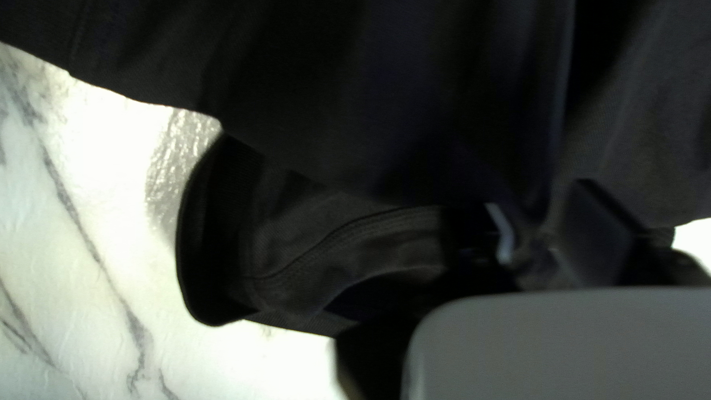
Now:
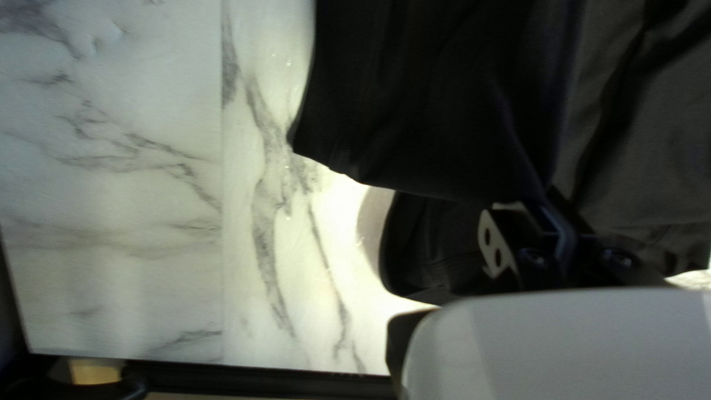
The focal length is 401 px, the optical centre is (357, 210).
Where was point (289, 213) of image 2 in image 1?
[2, 160]
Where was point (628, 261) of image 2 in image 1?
on the gripper
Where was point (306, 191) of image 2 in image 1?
[30, 119]
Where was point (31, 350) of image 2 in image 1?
out of view
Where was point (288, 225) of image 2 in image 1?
[5, 182]
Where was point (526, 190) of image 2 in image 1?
on the gripper
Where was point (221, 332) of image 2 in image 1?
out of view
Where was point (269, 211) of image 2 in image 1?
out of view
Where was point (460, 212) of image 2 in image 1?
[323, 187]
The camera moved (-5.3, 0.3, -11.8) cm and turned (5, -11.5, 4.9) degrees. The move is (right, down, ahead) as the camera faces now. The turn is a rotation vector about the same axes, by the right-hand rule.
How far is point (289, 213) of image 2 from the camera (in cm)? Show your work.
In image 1: (2, 160)
Lens distortion: small
Corrected for the turn = (2, 160) rotated by (-5, 11.5, -4.9) degrees = (125, 223)
Parallax in x = 125 - 289 = -164 px
Pixels from centre = 125 - 357 = -232 px
Depth = (focal length * move right - pixels from centre * move ahead) / parallax = (401 * (-5.3) - (-232) * (-11.8)) / (-164) = (-2125.3 - 2737.6) / (-164) = -4862.9 / (-164) = 29.7 cm
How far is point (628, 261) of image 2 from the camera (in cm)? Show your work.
In image 1: it moves with the camera, so can't triangulate
Depth ~ 10.9 cm
